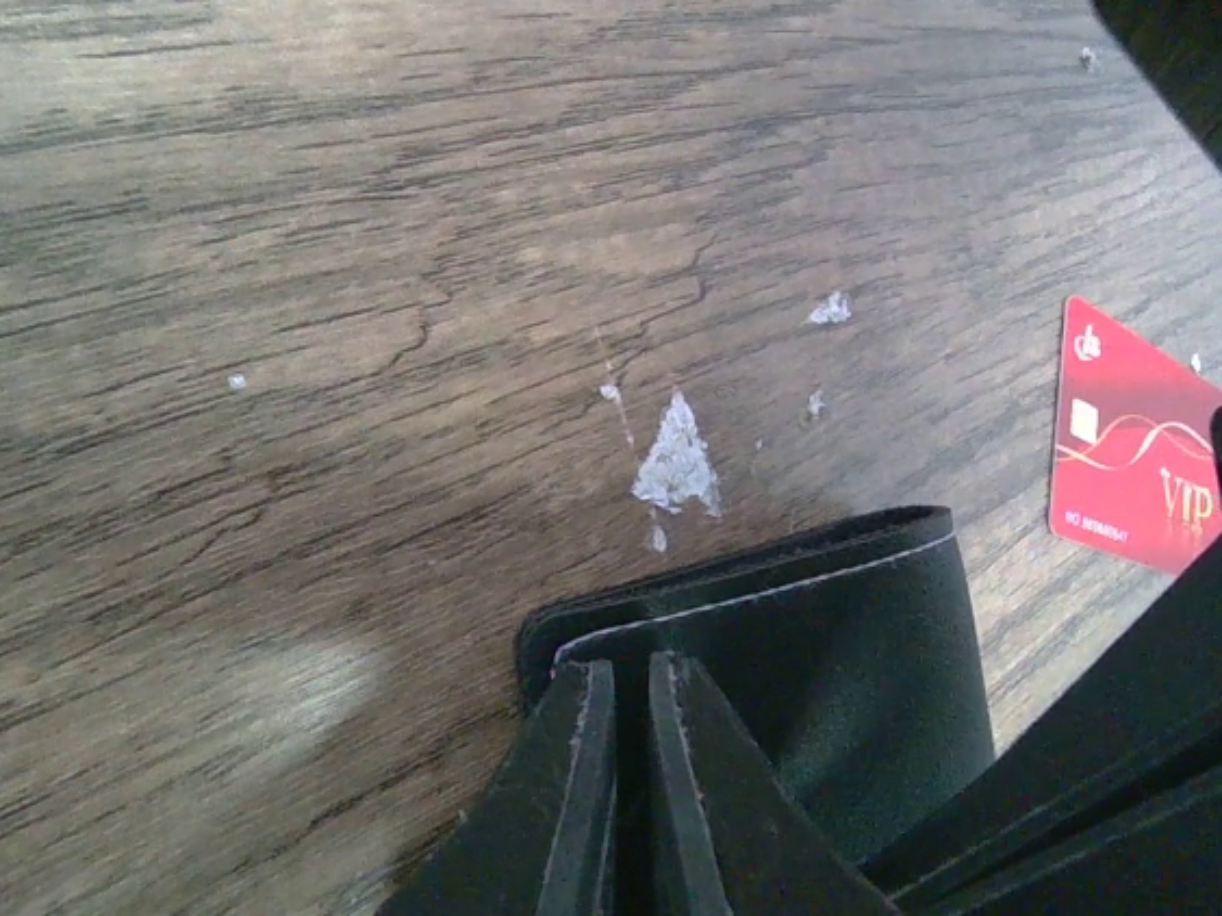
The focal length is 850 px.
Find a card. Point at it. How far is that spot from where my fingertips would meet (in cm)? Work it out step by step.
Where the fingertips would meet: pixel (632, 712), depth: about 9.5 cm
Card: pixel (1136, 493), depth: about 20.0 cm
Forward = object depth - fingertip depth = 20.0 - 9.5 = 10.5 cm
Right of the fingertips: about 12.0 cm
Down from the fingertips: about -1.3 cm
Total distance = sqrt(forward^2 + right^2 + down^2) = sqrt(10.5^2 + 12.0^2 + (-1.3)^2) = 16.0 cm
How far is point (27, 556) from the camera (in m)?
0.079
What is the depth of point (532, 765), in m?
0.068
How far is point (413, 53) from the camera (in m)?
0.105
